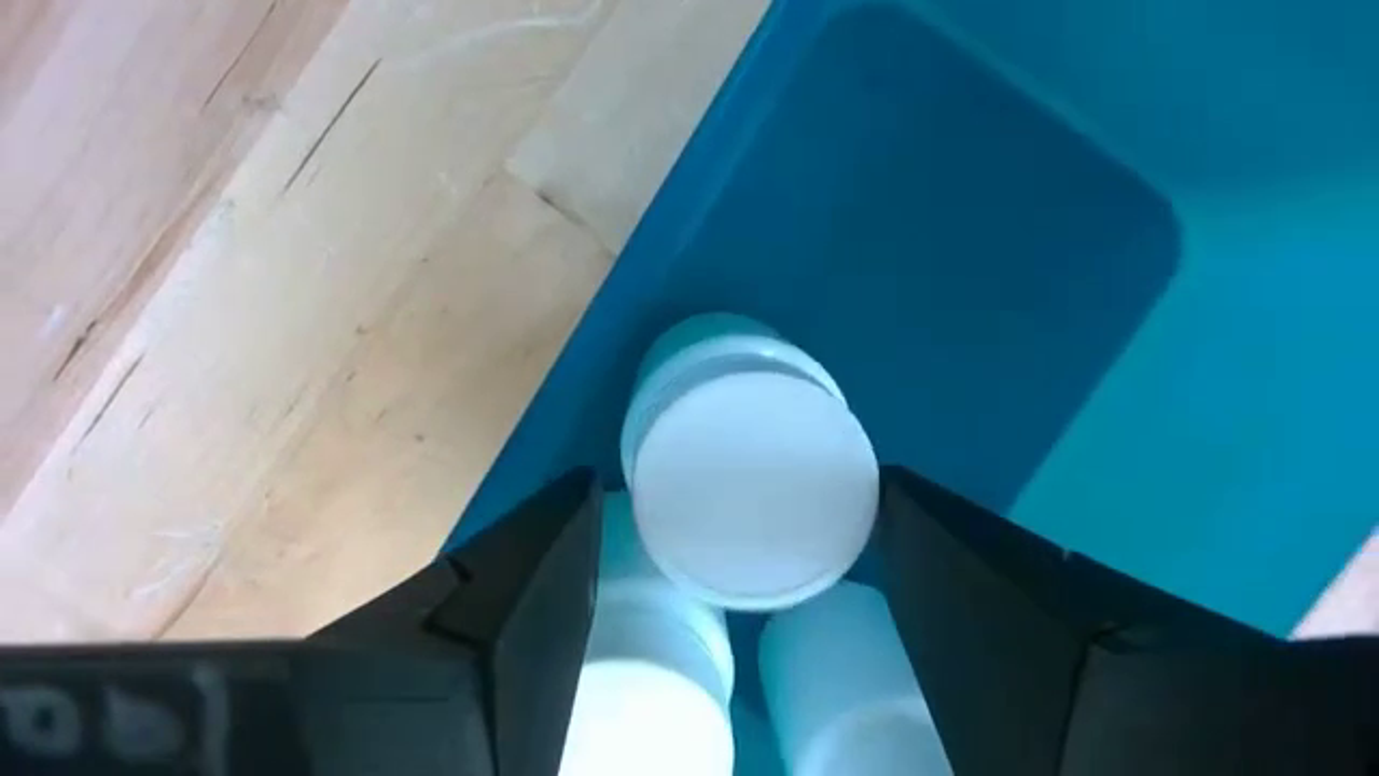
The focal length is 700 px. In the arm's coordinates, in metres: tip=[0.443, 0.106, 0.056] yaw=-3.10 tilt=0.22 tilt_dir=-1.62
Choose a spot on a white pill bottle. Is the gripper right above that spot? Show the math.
White pill bottle: pixel (750, 486)
Going straight down, the gripper lands at: (754, 500)
Offset right in the picture ~ -0.002 m
Offset up in the picture ~ 0.005 m
Picture right, in the arm's axes = (cos(yaw), sin(yaw)) = (cos(-3.10), sin(-3.10)) = (-0.999, -0.042)
Picture up, in the arm's axes = (-sin(yaw), cos(yaw)) = (0.042, -0.999)
Move = offset right * picture right + offset up * picture up = -0.002 * (-0.999, -0.042) + 0.005 * (0.042, -0.999) = (0.002, -0.005) m
Target = tip + move = (0.443, 0.106) + (0.002, -0.005) = (0.445, 0.101) m
Length of the move = sqrt(0.002**2 + (-0.005)**2) = 0.005 m
Lined up (within 0.02 m)? 0.005 < 0.02, so yes
